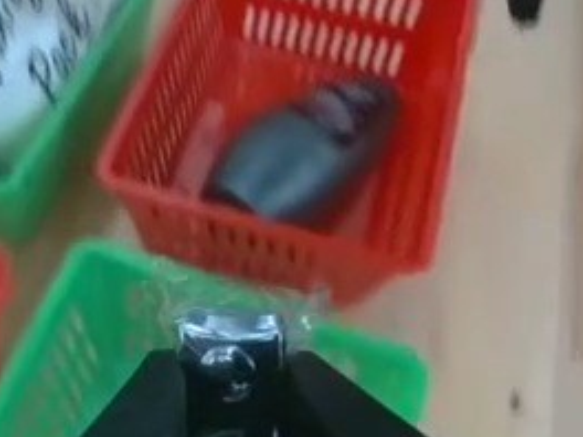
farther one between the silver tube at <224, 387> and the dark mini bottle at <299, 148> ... the dark mini bottle
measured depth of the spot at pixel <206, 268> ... 10.7 inches
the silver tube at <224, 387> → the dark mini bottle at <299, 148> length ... 7.2 inches
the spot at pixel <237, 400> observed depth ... 3.7 inches
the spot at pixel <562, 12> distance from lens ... 16.0 inches
